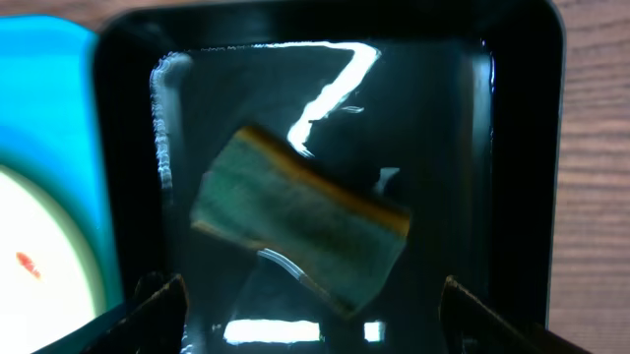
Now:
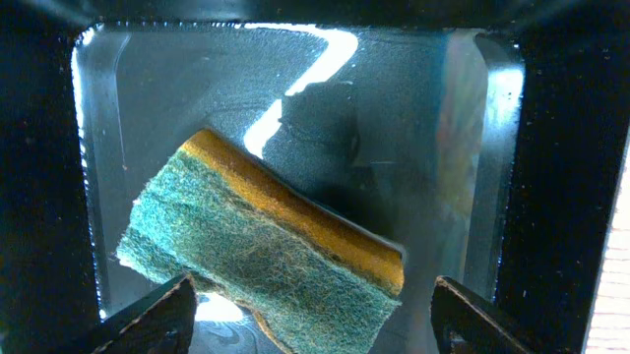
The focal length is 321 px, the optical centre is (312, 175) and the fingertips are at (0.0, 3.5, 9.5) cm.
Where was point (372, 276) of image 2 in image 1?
[383, 225]
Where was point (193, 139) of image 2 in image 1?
[243, 129]
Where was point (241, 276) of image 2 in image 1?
[284, 229]
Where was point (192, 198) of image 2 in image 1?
[245, 170]
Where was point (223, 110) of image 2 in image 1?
[264, 109]
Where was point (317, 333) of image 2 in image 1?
[343, 269]
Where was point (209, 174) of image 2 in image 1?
[257, 153]
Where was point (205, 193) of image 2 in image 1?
[254, 166]
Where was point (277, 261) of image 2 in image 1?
[310, 216]
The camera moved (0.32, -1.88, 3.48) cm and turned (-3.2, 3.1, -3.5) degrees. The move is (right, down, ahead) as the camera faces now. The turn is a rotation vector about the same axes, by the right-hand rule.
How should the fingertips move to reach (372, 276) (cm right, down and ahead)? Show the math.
In image 1: (383, 225)
Lens distortion: small
Corrected for the turn = (383, 225) rotated by (3.2, -3.1, 3.5) degrees = (362, 210)
Shift in y = 210 - 276 = -66 px
Pixels from centre = 210 - 175 = 35 px
Depth = (focal length × move down - pixels from centre × move ahead) / shift = (321 × (-1.88) - 35 × 3.48) / (-66) = (-603.48 - 121.8) / (-66) = -725.28 / (-66) = 11.0 cm
Right of the camera = (x - centre x) × depth / focal length = (372 - 312) × 11.0 / 321 = 2.1 cm
Down from the camera = (y - centre y) × depth / focal length = (276 - 175) × 11.0 / 321 = 3.5 cm
Offset = (right, down, depth) - fingertips = (2.1, 3.5, 11.0) - (0.0, 3.5, 9.5) = (2.1, 0.0, 1.5) cm
Between the fingers? maybe
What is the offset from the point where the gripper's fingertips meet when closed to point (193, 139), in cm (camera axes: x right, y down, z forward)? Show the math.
In image 1: (243, 129)
Lens distortion: small
Corrected for the turn = (243, 129) rotated by (3.2, -3.1, 3.5) degrees = (227, 105)
Shift in x = 227 - 193 = 34 px
Pixels from centre = 227 - 312 = -85 px
Depth = (focal length × move right - pixels from centre × move ahead) / shift = (321 × 0.32 - (-85) × 3.48) / 34 = (102.72 - (-295.8)) / 34 = 398.52 / 34 = 11.7 cm
Right of the camera = (x - centre x) × depth / focal length = (193 - 312) × 11.7 / 321 = -4.3 cm
Down from the camera = (y - centre y) × depth / focal length = (139 - 175) × 11.7 / 321 = -1.3 cm
Offset = (right, down, depth) - fingertips = (-4.3, -1.3, 11.7) - (0.0, 3.5, 9.5) = (-4.3, -4.8, 2.2) cm
Between the fingers? no
